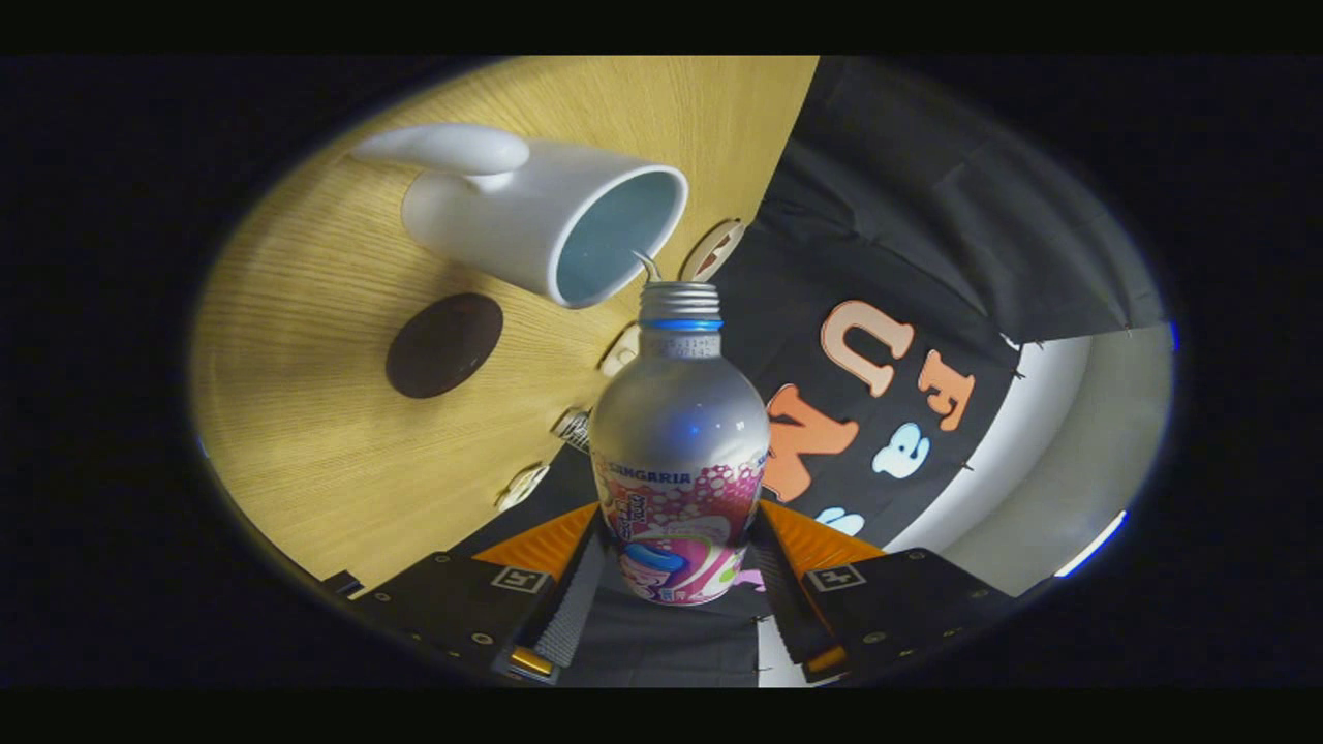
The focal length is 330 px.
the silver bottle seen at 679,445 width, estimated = 62 millimetres
